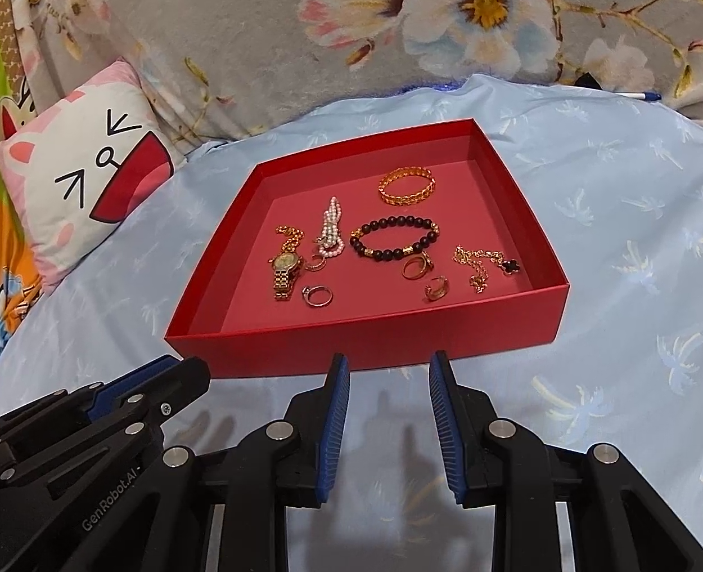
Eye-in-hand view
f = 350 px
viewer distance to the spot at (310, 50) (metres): 0.443
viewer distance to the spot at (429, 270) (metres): 0.249
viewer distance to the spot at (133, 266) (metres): 0.398
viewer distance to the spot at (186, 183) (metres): 0.485
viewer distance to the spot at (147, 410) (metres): 0.103
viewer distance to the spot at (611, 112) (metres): 0.297
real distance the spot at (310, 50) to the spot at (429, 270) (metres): 0.416
